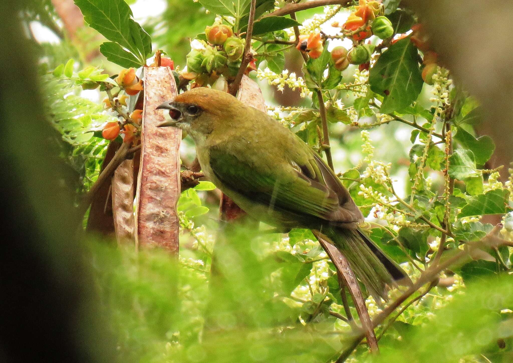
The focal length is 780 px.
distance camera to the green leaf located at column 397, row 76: 39.9 centimetres.
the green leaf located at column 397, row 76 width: 2.7 centimetres.
